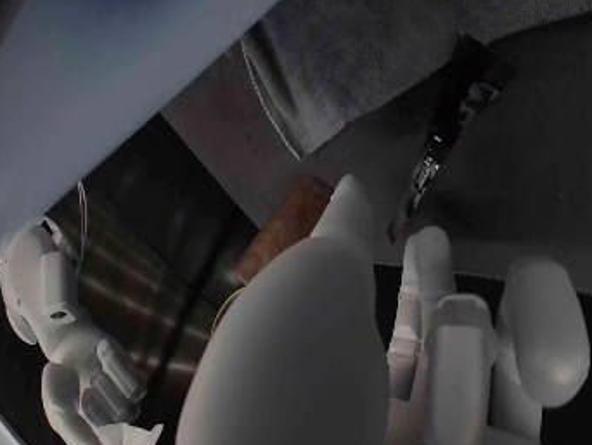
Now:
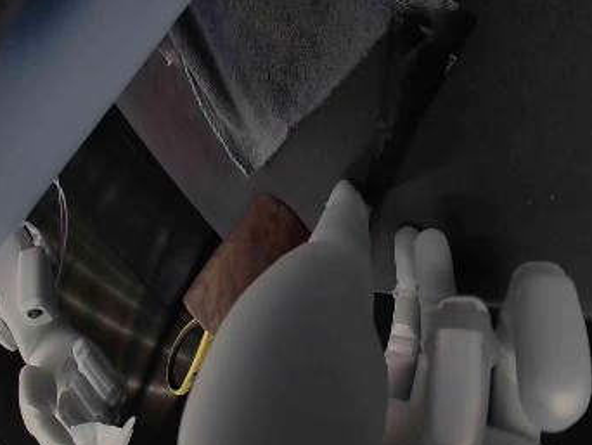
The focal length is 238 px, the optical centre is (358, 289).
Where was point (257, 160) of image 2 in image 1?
[308, 146]
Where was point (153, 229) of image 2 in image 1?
[174, 209]
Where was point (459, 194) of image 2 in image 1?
[490, 190]
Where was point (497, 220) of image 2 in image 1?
[519, 212]
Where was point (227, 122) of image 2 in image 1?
[283, 110]
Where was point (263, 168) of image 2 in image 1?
[313, 154]
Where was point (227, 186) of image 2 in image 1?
[266, 168]
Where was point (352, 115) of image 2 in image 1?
[407, 119]
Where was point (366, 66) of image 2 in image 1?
[424, 84]
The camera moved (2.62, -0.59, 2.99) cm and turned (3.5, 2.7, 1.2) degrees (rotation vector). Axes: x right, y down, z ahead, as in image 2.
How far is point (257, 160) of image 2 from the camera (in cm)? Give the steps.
Match in image 1: (308, 146)
Lens distortion: too large to triangulate
Estimated depth ≈ 17.4 cm
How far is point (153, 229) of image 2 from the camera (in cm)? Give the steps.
Match in image 1: (174, 209)
Lens distortion: too large to triangulate
Estimated depth ≈ 75.1 cm
